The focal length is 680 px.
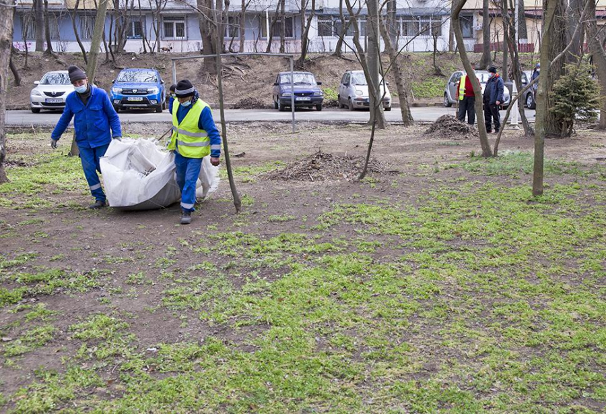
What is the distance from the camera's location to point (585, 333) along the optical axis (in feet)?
15.8

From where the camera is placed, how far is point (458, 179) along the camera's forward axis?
32.5 feet

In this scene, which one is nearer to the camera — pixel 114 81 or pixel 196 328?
pixel 196 328

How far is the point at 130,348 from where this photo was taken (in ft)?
14.9

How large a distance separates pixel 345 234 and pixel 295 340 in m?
2.59

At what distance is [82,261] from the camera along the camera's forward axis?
246 inches

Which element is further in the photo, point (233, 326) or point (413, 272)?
point (413, 272)

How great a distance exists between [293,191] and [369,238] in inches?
98.7

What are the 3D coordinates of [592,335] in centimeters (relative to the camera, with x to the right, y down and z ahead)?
(205, 91, 477)

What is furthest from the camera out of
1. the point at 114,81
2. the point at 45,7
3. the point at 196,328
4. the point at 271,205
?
the point at 45,7

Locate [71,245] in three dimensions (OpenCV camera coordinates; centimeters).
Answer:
(-231, 38, 674)

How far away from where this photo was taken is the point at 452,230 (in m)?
7.18

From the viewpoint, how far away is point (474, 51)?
46688 millimetres

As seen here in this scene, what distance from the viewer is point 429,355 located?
179 inches

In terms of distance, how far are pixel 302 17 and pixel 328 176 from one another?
29224 mm

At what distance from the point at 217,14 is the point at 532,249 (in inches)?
227

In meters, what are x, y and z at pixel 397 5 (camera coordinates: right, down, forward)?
(6.73, -14.36, 48.12)

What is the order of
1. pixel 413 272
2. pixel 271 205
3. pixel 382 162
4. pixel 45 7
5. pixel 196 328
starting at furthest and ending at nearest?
pixel 45 7
pixel 382 162
pixel 271 205
pixel 413 272
pixel 196 328

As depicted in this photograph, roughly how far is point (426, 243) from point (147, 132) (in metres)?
12.4

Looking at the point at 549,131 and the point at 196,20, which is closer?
the point at 549,131

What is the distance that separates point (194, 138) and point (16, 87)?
27848 mm

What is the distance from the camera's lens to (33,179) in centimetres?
1047

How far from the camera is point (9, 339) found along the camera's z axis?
468 centimetres
